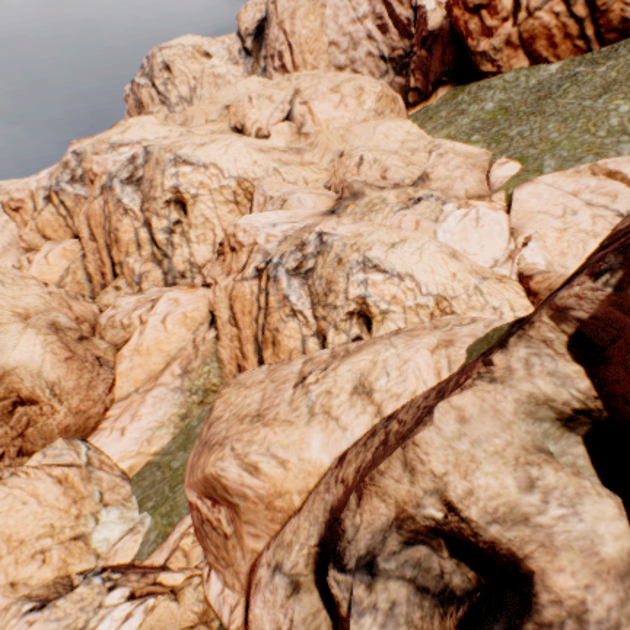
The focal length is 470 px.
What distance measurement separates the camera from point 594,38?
136 feet

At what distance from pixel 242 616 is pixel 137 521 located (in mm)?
17555

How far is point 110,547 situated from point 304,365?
18503mm

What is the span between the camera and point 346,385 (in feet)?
22.1

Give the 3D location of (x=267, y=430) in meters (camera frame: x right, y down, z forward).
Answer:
(-0.61, 1.55, 6.72)

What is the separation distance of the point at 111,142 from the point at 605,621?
203 feet

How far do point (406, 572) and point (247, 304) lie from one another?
2313cm

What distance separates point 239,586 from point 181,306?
26792 mm

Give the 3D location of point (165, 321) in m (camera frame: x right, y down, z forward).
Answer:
(-9.69, 0.23, 32.21)

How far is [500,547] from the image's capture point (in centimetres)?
325

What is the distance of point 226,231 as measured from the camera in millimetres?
30201

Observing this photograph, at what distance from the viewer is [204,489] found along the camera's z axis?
7574 millimetres

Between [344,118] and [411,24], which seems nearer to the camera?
[344,118]

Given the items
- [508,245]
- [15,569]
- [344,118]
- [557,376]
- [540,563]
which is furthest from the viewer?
[344,118]

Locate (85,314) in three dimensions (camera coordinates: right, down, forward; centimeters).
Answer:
(-1660, -31, 3632)

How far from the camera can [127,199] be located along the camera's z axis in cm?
4437

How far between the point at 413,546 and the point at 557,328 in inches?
86.3

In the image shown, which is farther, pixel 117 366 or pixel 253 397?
pixel 117 366

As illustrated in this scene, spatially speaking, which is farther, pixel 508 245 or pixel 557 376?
pixel 508 245

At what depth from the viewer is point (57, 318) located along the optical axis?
101 ft

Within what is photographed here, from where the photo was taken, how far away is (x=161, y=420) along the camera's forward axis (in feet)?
92.0

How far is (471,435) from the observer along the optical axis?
11.7ft

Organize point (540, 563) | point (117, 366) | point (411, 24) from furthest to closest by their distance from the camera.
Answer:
point (411, 24) → point (117, 366) → point (540, 563)
